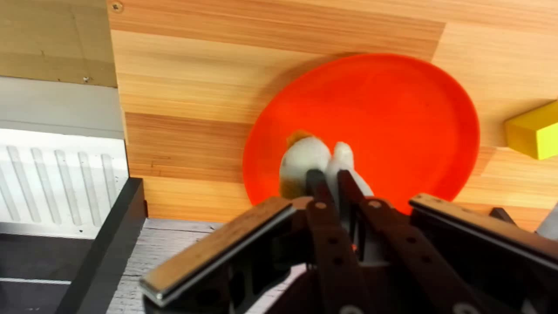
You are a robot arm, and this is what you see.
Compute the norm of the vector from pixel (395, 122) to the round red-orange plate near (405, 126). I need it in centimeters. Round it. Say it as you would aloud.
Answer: One centimetre.
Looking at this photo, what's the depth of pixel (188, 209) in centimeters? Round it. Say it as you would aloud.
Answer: Thirty-one centimetres.
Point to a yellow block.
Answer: (532, 131)
